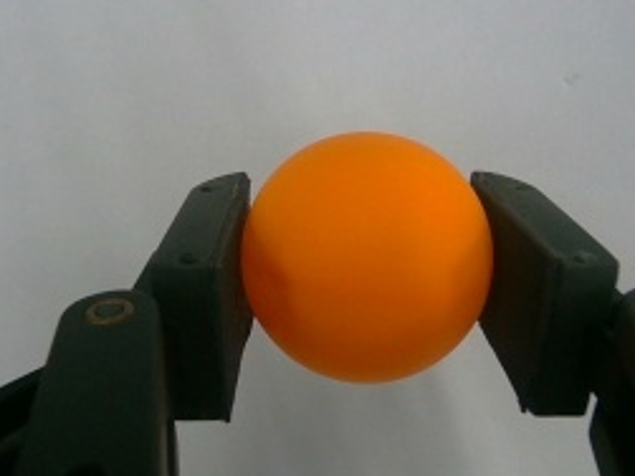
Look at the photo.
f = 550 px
> I'd like the distance from the camera to the point at <578, 26>.
Depth: 161 mm.
> I'd like the distance from the camera to the point at <449, 436>.
Depth: 159 mm.
> I'd like the distance from the camera to the point at <84, 239>.
Depth: 172 mm.
> I'd like the distance from the camera to the point at <178, 51>.
Depth: 172 mm.
> I'd like the distance from the camera to the point at <216, 320>.
Depth: 79 mm.
> I'd like the distance from the camera to the point at <557, 360>.
Depth: 81 mm.
